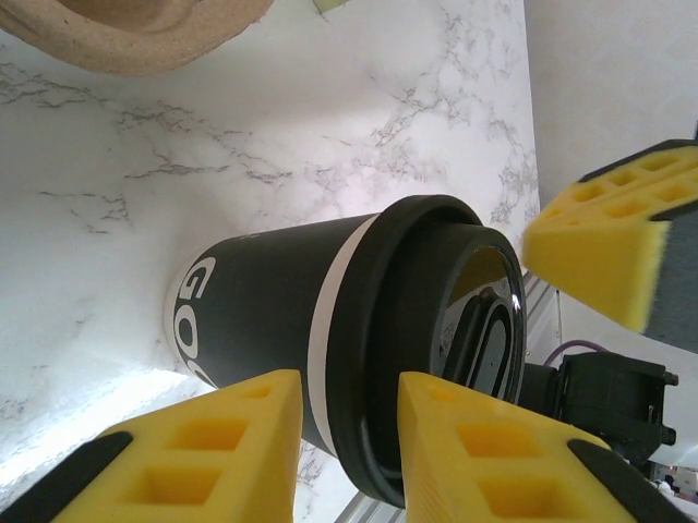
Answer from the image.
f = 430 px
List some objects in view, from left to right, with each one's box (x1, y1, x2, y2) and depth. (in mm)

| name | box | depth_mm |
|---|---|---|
| brown cardboard bowl | [0, 0, 273, 76] | 105 |
| black travel cup | [165, 195, 526, 507] | 95 |

